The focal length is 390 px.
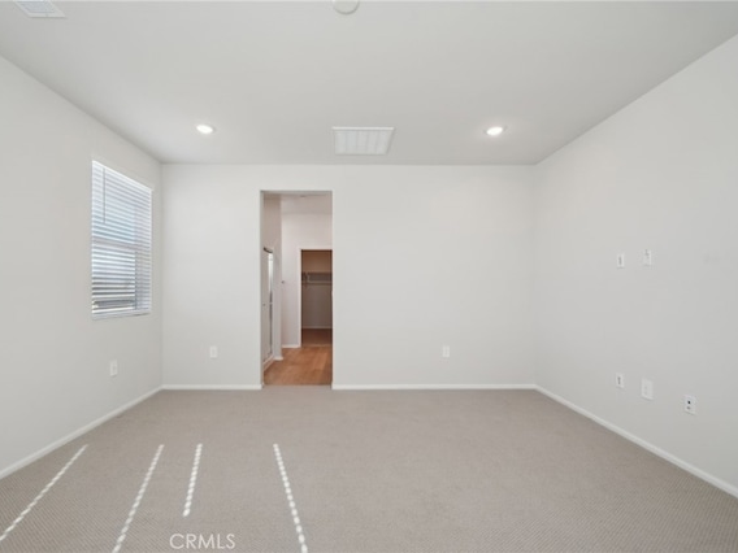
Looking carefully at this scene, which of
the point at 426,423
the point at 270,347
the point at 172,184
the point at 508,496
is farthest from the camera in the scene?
the point at 270,347

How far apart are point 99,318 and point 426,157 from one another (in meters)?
3.33

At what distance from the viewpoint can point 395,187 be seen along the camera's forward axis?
4.29 meters

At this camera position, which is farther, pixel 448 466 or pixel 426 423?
pixel 426 423

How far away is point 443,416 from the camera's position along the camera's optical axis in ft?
11.0

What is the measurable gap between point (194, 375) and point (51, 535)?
2498 mm

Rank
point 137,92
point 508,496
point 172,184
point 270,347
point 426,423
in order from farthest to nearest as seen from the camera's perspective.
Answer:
point 270,347 → point 172,184 → point 426,423 → point 137,92 → point 508,496

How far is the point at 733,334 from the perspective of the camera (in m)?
2.16

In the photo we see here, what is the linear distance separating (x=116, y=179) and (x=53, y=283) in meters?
1.17

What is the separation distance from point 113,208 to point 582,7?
358 cm

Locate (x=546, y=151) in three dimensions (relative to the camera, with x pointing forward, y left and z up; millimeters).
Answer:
(3876, -1747, 1238)

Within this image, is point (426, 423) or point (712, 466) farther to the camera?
point (426, 423)

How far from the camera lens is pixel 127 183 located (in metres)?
3.48

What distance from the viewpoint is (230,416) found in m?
3.27

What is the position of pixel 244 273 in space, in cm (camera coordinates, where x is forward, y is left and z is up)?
(415, 135, 3)

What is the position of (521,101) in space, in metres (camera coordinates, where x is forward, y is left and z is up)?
(2.82, -1.09, 1.26)

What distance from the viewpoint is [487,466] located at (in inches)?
94.6

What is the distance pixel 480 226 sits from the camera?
434cm

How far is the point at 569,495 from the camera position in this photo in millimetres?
2083

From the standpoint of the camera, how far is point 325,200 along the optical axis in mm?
6334

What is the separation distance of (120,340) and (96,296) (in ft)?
1.63

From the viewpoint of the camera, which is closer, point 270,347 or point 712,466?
point 712,466

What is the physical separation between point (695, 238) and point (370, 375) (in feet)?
9.84
